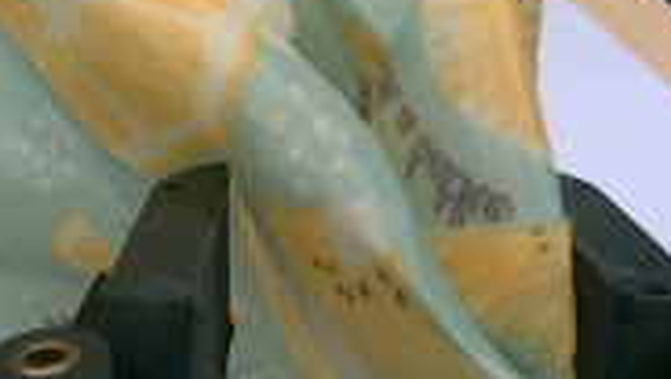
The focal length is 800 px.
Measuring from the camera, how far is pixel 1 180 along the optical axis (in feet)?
0.379

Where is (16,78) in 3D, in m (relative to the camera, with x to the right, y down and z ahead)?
(-0.047, -0.016, 0.114)

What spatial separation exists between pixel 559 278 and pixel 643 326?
0.011 meters

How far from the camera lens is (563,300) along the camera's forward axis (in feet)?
0.272

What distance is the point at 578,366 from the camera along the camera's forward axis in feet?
0.268

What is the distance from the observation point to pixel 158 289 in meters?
0.071

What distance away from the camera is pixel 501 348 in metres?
0.086

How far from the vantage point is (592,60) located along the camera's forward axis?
412 mm

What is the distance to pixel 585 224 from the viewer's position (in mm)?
87

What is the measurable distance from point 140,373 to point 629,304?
4.5 centimetres

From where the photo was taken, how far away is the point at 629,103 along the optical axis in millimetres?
395

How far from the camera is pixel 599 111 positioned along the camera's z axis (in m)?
0.386

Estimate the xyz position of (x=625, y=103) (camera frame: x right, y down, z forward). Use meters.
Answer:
(0.141, -0.042, 0.394)

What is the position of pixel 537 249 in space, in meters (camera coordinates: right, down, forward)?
(0.021, 0.006, 0.084)
